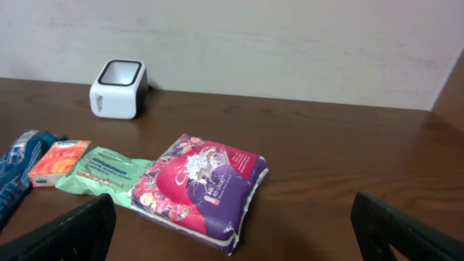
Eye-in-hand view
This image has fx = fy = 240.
Which way in the image should the orange pack at (55, 164) be dragged so it ends up nearer the purple pouch, right or left?
right
Which way, right or left in the image, would the purple pouch be shoved if the orange pack at (55, 164) were pushed straight into it?
right
